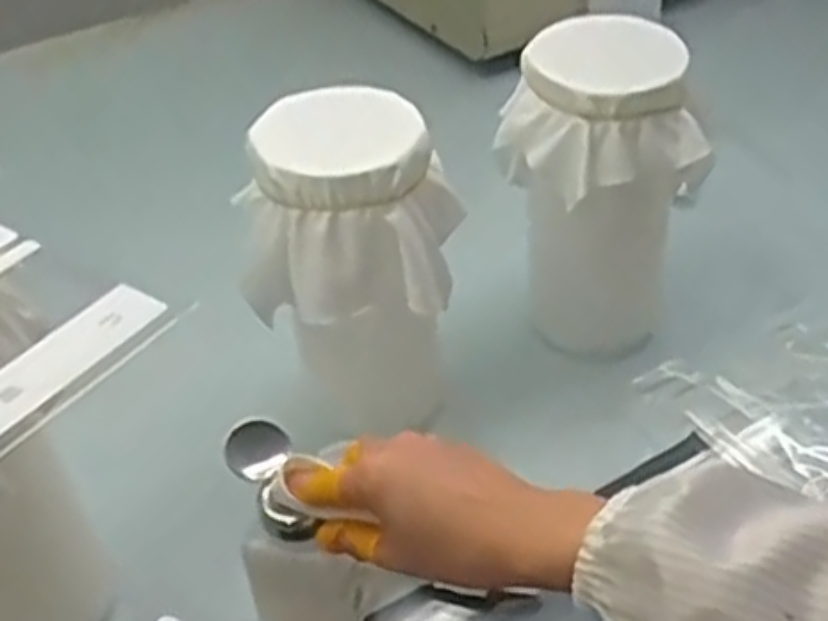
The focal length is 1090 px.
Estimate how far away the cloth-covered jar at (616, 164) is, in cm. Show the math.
Opposite edges: (566, 18), (640, 346)
Real span: about 21.9 cm
Span in the image = sqrt((640 - 566)^2 + (346 - 18)^2) = 336 px
Depth = focal length * real span / span in the image = 1090 * 21.9 / 336 = 71.0 cm
